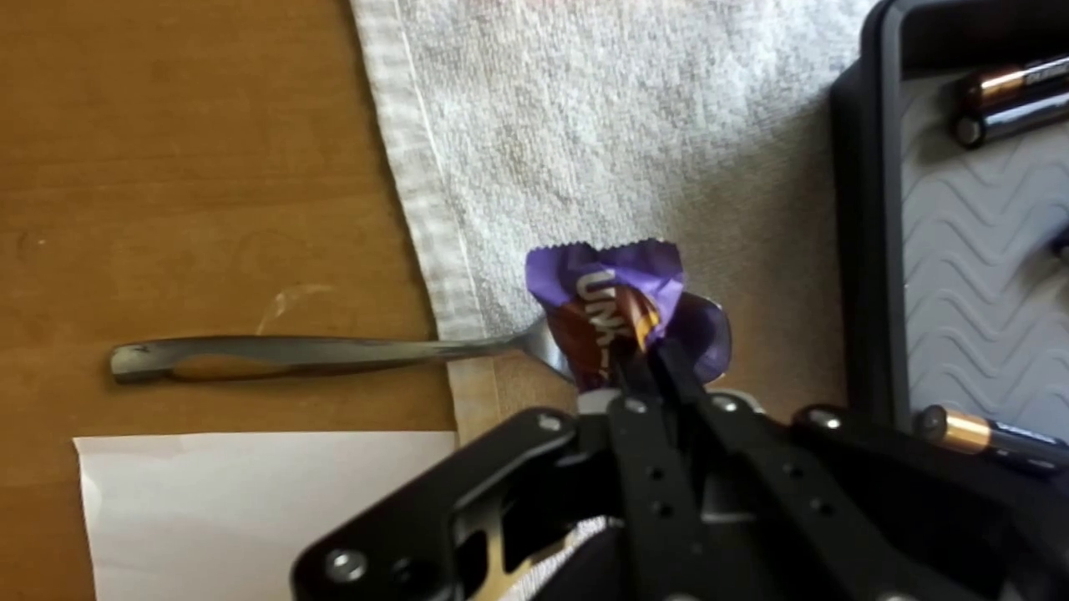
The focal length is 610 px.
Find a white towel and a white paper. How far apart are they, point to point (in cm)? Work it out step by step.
White towel: pixel (606, 122), depth ≈ 20.5 cm
White paper: pixel (210, 503), depth ≈ 22.3 cm
Offset in the image plane ≈ 19.5 cm
Depth offset = 22.3 - 20.5 = 1.8 cm
Straight-line distance = √(offset in the image plane² + depth offset²) = √(19.5² + 1.8²) = 19.6 cm
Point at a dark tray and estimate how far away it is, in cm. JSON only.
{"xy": [925, 360], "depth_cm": 21.5}
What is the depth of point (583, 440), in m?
0.124
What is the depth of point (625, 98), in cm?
20.4
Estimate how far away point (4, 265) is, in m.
0.209
